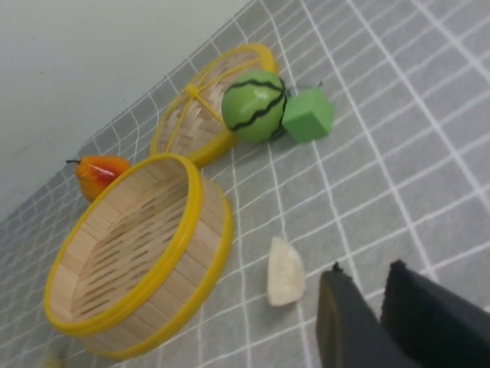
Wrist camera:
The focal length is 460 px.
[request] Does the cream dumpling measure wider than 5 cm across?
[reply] no
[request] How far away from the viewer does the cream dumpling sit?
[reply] 37 cm
